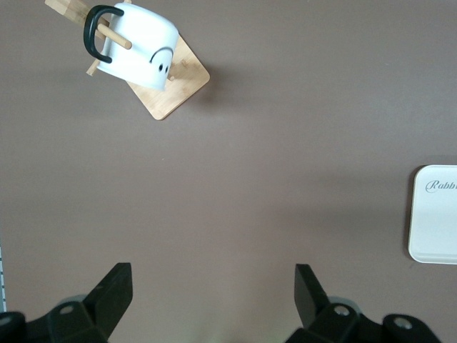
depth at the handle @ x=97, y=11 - 310 mm.
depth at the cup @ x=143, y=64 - 349 mm.
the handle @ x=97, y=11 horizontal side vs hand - Left.
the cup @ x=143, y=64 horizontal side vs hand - Left.
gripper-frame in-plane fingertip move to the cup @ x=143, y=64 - 100 mm to the left and 184 mm up.
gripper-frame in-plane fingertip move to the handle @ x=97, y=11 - 141 mm to the left and 233 mm up.
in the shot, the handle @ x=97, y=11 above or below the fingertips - Above.
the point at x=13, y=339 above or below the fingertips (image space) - Below.
